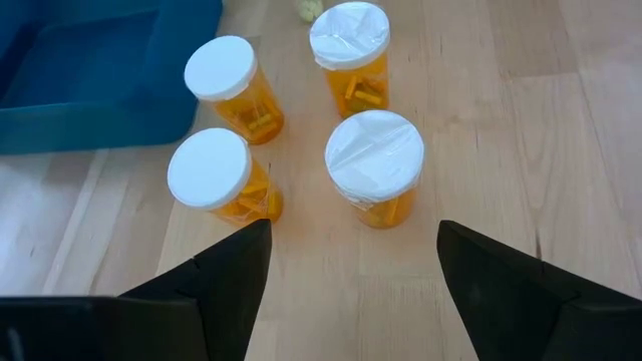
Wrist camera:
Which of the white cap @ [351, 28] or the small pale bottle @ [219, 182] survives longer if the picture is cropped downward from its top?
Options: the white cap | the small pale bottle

the small pale bottle

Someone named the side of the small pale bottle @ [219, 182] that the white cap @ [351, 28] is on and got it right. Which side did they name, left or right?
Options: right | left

right

